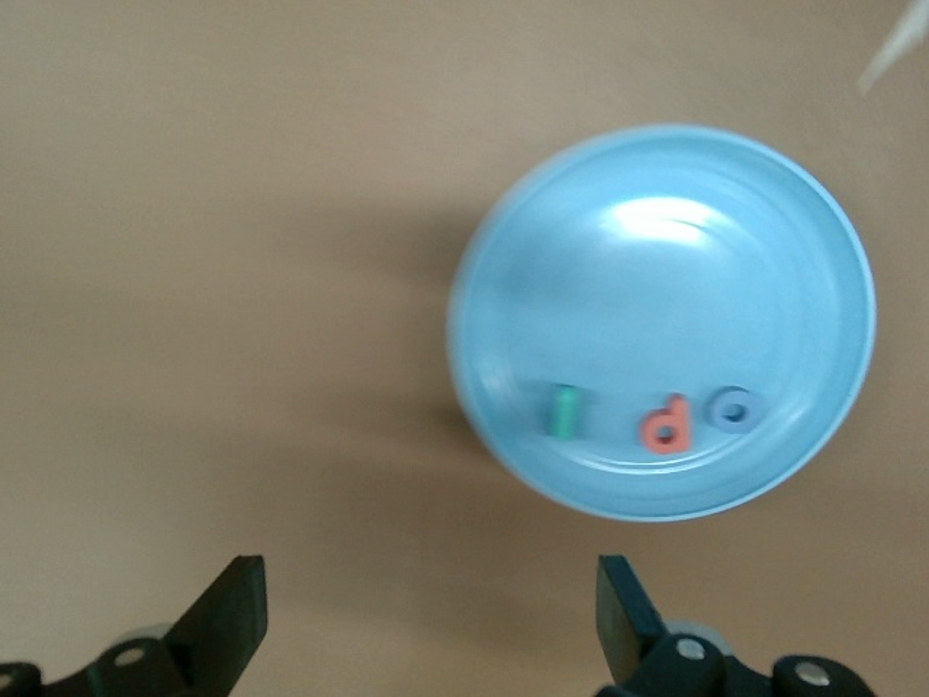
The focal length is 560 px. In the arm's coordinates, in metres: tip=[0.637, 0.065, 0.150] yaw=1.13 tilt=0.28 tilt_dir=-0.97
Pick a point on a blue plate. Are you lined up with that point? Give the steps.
Blue plate: at (784, 218)
Where the gripper would land: (488, 383)
Offset right in the image ≈ 0.141 m
Offset up in the image ≈ 0.084 m
Image right, in the arm's axes = (cos(yaw), sin(yaw)) = (cos(1.13), sin(1.13)) = (0.427, 0.904)
Image up, in the arm's axes = (-sin(yaw), cos(yaw)) = (-0.904, 0.427)
Move = offset right · image right + offset up · image up = 0.141 · (0.427, 0.904) + 0.084 · (-0.904, 0.427) = (-0.016, 0.163) m
Goal = tip + move = (0.637, 0.065) + (-0.016, 0.163) = (0.621, 0.228) m
Distance to move = √((-0.016)² + 0.163²) = 0.164 m
Lined up (within 0.02 m)? 0.164 ≥ 0.02, so no
